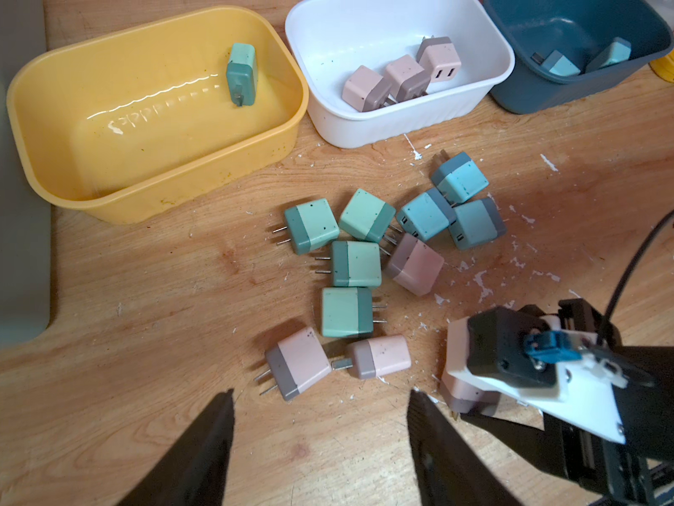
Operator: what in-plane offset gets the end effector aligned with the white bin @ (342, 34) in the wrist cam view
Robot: 3.2cm to the right / 14.9cm up
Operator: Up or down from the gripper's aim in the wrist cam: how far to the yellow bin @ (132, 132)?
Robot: 5.0cm up
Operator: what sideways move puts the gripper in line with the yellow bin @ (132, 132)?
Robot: 20.4cm to the left
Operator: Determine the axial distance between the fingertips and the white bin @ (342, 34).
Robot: About 37.7cm
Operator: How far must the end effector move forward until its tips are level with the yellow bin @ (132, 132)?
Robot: About 26.8cm
